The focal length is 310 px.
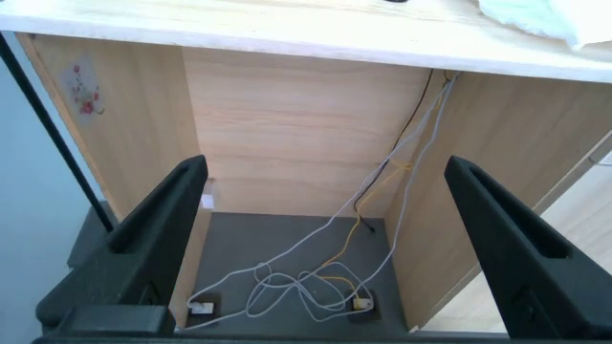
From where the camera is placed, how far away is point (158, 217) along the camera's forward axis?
0.095m

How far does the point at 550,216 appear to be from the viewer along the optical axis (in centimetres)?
56.9

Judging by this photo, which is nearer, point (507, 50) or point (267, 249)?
point (507, 50)

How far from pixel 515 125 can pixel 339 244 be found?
2.423ft

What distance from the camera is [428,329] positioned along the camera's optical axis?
38.39 inches

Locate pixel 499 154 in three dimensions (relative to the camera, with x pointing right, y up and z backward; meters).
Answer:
(0.421, 0.052, -0.661)

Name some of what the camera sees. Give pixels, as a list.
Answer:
- cables (316,277)

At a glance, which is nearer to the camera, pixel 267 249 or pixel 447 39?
pixel 447 39

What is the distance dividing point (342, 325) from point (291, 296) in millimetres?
194

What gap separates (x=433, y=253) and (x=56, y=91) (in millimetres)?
921

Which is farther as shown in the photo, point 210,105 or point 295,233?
point 295,233

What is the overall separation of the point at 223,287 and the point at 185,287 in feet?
0.455

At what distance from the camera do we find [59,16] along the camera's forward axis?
1.125 feet

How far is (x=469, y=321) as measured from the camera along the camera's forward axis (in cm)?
93.0

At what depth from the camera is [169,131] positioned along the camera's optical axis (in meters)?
0.737

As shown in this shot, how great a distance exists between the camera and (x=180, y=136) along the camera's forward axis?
2.671ft

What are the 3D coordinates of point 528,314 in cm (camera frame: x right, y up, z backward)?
(6.0, -3.6, -8.2)

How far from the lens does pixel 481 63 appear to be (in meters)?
0.374
